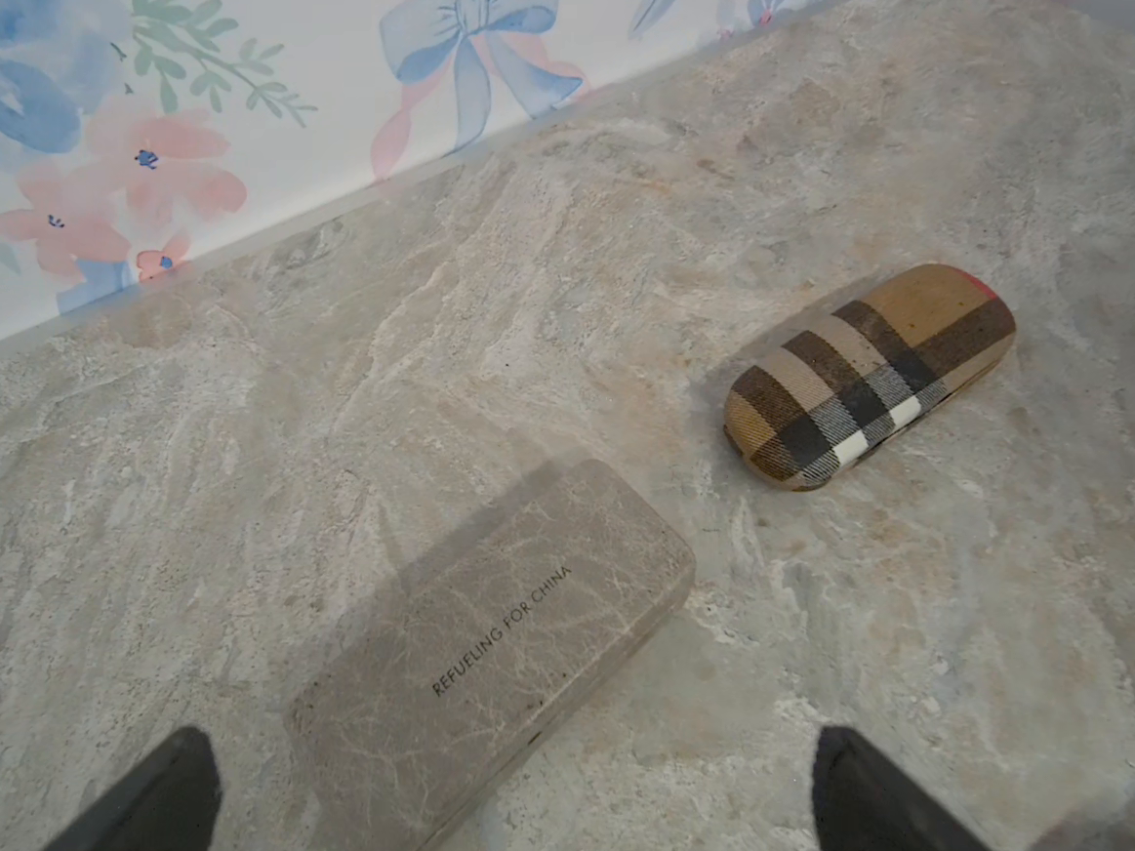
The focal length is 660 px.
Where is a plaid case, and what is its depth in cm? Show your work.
Pixel: (885, 356)
Opposite edges: (828, 315), (905, 425)
Apparent size = sqrt((905 - 828)^2 + (425 - 315)^2) = 134 px
Real size: about 6.0 cm
Distance = focal length * real size / apparent size = 660 * 6.0 / 134 = 29.6 cm
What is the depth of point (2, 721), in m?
0.280
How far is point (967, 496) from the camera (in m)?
0.307
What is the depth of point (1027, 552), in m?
0.289
